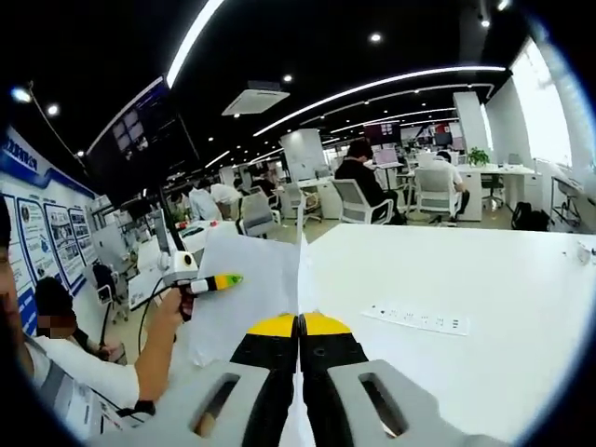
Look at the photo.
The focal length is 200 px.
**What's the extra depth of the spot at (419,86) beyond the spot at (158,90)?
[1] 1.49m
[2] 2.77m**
2

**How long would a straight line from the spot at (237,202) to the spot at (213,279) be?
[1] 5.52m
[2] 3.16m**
2

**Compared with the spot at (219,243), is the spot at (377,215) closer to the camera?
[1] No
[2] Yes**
1

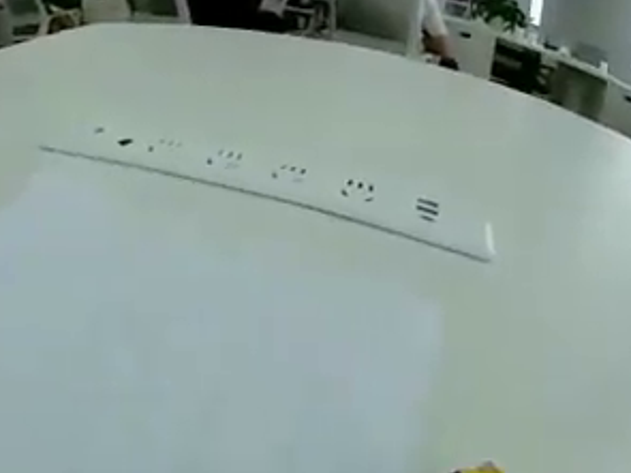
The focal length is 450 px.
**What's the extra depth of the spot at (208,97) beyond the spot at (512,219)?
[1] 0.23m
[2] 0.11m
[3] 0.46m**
2

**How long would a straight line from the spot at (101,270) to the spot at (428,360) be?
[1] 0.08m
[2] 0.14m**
2

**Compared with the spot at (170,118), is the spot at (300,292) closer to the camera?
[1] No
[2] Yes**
2

